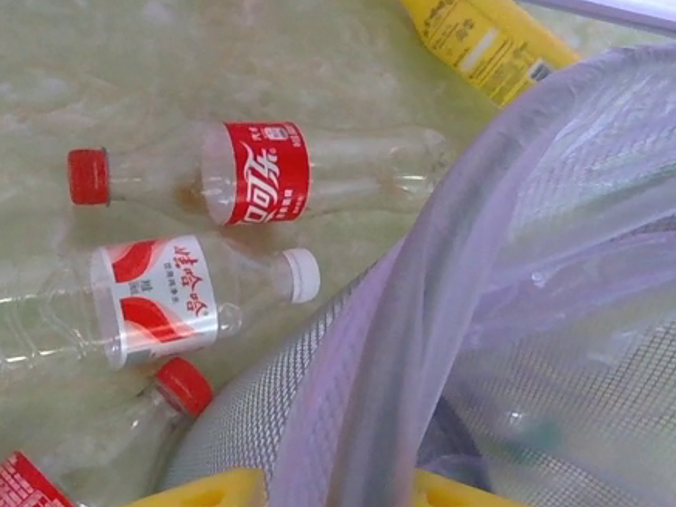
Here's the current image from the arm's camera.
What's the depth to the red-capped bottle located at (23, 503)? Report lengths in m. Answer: Approximately 0.239m.
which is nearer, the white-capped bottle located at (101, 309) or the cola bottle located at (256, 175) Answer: The white-capped bottle.
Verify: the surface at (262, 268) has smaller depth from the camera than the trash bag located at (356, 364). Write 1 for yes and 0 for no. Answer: 0
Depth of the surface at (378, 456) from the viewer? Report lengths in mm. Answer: Approximately 83mm.
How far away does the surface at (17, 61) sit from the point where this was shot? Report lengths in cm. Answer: Approximately 36.2cm.
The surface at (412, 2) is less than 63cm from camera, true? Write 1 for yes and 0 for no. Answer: 1
